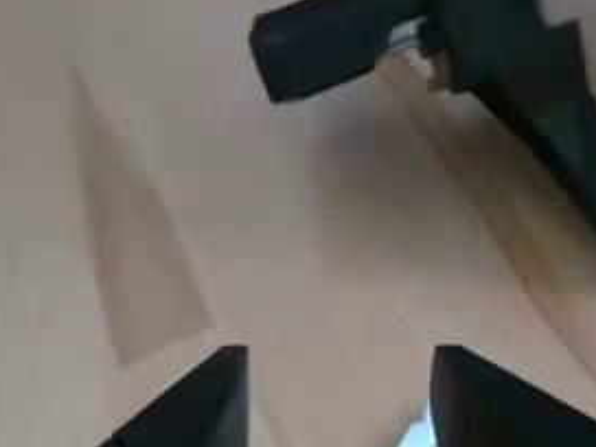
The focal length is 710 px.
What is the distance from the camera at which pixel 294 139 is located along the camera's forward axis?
232 mm

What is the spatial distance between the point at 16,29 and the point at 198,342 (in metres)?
0.151

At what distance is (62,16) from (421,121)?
14.5 cm

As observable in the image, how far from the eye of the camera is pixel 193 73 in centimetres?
25.0

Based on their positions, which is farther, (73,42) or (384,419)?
(73,42)

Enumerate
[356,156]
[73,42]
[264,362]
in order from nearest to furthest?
[264,362] < [356,156] < [73,42]

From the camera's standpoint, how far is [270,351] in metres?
0.201

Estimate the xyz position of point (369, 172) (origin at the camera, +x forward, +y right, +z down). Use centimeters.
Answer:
(22.2, 2.2, -1.6)

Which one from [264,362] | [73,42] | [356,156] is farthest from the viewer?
[73,42]

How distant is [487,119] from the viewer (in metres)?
0.224

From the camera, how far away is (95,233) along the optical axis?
0.749ft

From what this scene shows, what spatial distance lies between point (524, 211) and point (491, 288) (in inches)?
1.02

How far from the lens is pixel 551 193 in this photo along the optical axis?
0.209 m

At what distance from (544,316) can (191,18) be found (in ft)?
0.526

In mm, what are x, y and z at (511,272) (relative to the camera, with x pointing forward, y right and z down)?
(200, 60, 14)

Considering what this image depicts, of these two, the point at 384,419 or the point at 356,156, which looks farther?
the point at 356,156

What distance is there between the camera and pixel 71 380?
0.680 ft

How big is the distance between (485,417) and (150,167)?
173mm

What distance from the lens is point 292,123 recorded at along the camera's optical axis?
234 mm

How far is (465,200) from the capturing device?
0.697 feet

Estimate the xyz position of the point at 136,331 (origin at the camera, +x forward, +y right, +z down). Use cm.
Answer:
(21.1, -4.8, 3.2)
